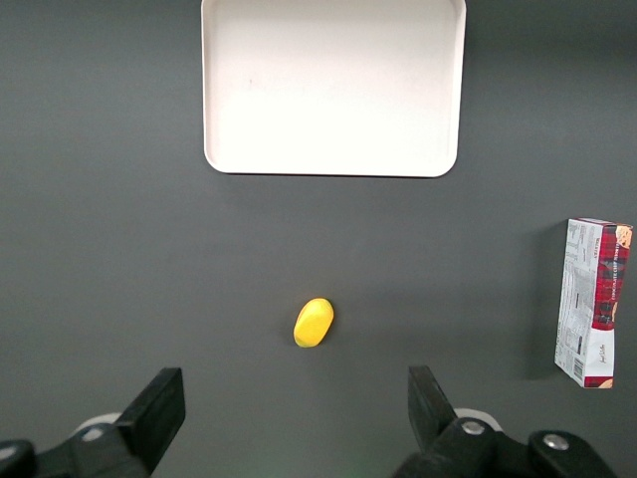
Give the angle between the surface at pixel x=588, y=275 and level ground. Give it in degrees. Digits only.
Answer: 88
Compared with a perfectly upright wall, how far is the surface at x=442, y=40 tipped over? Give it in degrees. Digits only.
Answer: 90
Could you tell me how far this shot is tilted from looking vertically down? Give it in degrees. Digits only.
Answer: 9
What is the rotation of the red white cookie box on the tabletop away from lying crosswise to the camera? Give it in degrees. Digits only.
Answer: 89
